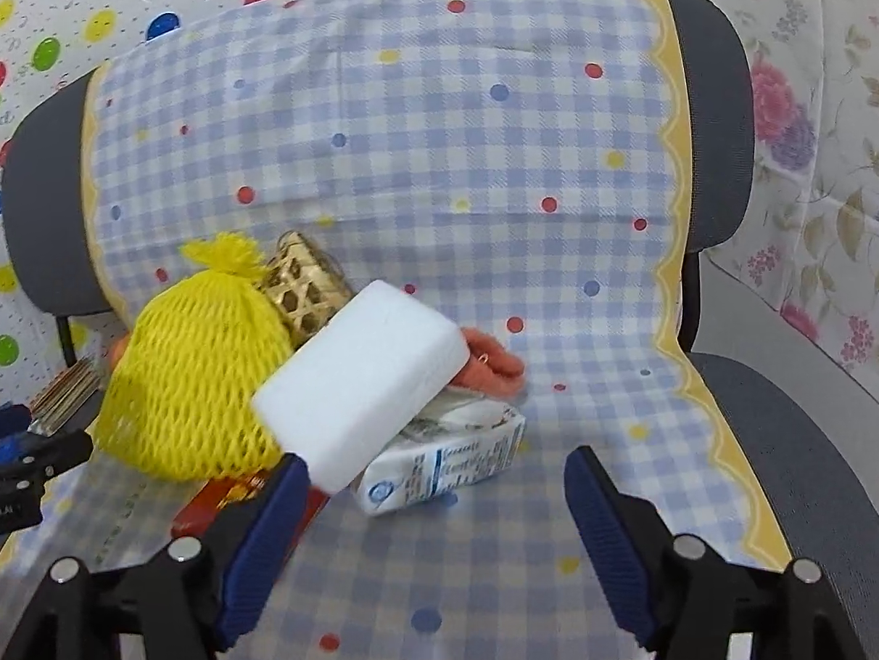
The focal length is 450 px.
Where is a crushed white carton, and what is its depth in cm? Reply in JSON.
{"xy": [446, 461], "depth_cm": 24.0}
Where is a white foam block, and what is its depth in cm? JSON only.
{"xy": [362, 385], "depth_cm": 20.9}
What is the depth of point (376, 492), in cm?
22.6
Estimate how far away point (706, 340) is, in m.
0.663
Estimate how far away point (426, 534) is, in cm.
24.2
